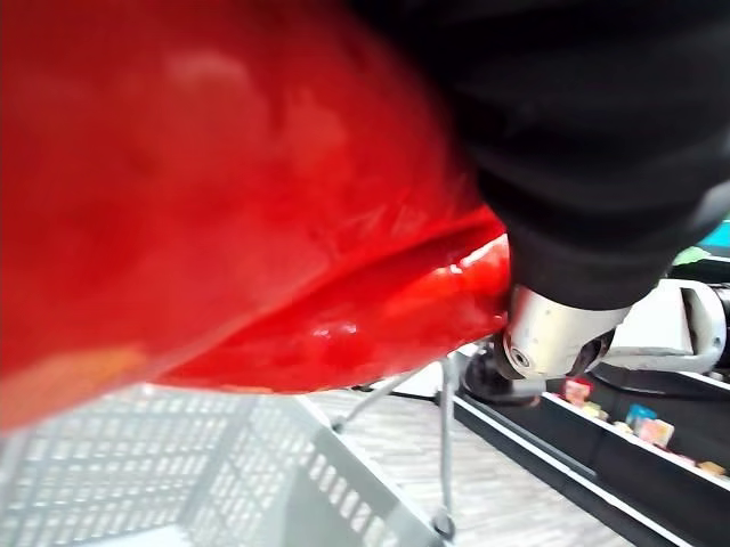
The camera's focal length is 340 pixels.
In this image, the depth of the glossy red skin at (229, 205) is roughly 0.06 meters.
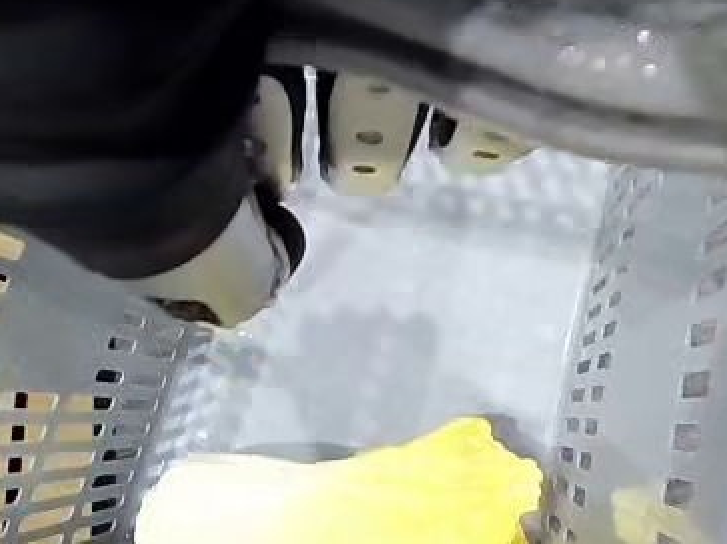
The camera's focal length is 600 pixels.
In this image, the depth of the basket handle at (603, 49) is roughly 0.06 meters.
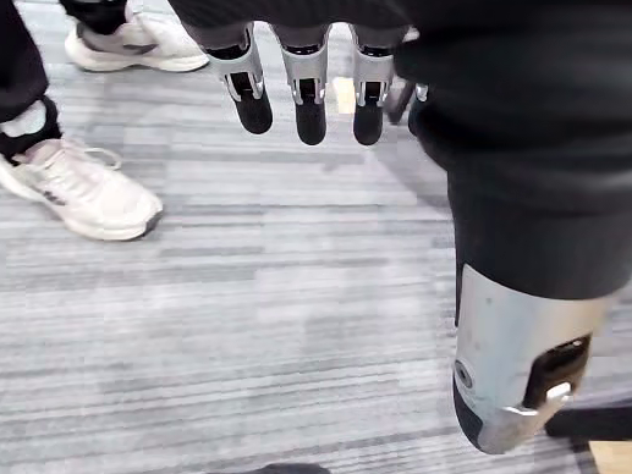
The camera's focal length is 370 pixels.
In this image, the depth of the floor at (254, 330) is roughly 0.58 meters.
